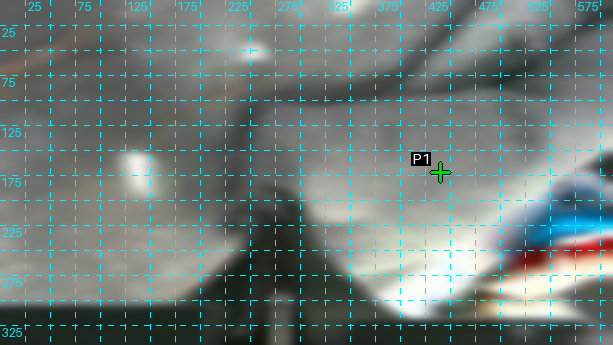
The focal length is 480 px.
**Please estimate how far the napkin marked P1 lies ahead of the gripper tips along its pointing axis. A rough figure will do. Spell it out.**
Eleven millimetres.

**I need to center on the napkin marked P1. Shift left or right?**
Right.

